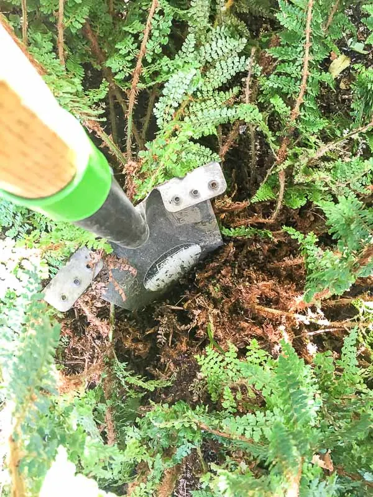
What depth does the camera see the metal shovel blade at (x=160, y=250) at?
About 624mm.
